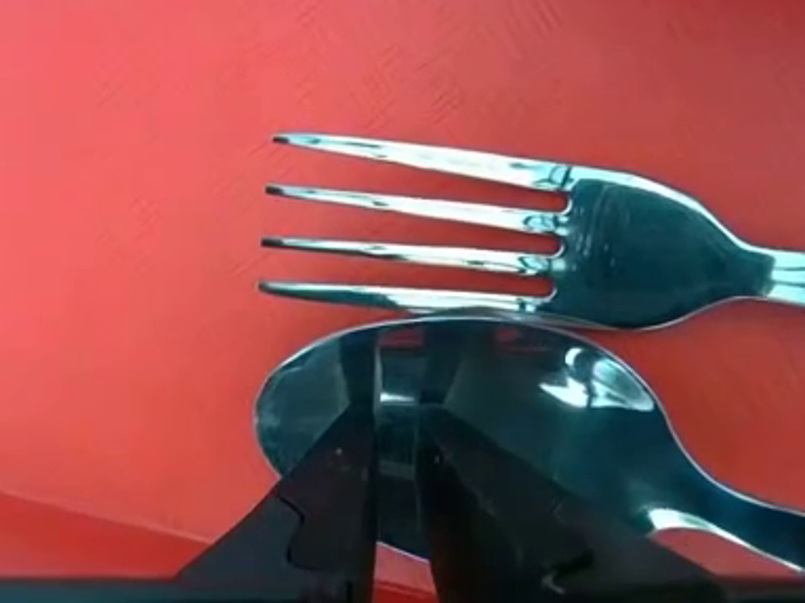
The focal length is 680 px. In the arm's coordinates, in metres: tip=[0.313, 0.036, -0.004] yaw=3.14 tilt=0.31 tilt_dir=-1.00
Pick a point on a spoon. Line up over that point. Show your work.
Spoon: pixel (520, 377)
Where the gripper would land: (402, 432)
Gap right in the image ~ 0.019 m
Gap up in the image ~ 0.011 m
Image right, in the arm's axes = (cos(yaw), sin(yaw)) = (cos(3.14), sin(3.14)) = (-1.000, 0.002)
Image up, in the arm's axes = (-sin(yaw), cos(yaw)) = (-0.002, -1.000)
Move = gap right * image right + gap up * image up = 0.019 * (-1.000, 0.002) + 0.011 * (-0.002, -1.000) = (-0.019, -0.011) m
New position = tip + move = (0.313, 0.036) + (-0.019, -0.011) = (0.294, 0.025) m
Distance to move = sqrt((-0.019)**2 + (-0.011)**2) = 0.022 m
Lined up before moving (within 0.02 m)? 0.022 >= 0.02, so no
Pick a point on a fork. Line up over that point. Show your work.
Fork: pixel (650, 261)
Where the gripper would land: (402, 432)
Gap right in the image ~ 0.038 m
Gap up in the image ~ 0.029 m
Image right, in the arm's axes = (cos(yaw), sin(yaw)) = (cos(3.14), sin(3.14)) = (-1.000, 0.002)
Image up, in the arm's axes = (-sin(yaw), cos(yaw)) = (-0.002, -1.000)
Move = gap right * image right + gap up * image up = 0.038 * (-1.000, 0.002) + 0.029 * (-0.002, -1.000) = (-0.038, -0.029) m
New position = tip + move = (0.313, 0.036) + (-0.038, -0.029) = (0.275, 0.007) m
Distance to move = sqrt((-0.038)**2 + (-0.029)**2) = 0.048 m
Lined up before moving (within 0.02 m)? 0.048 >= 0.02, so no
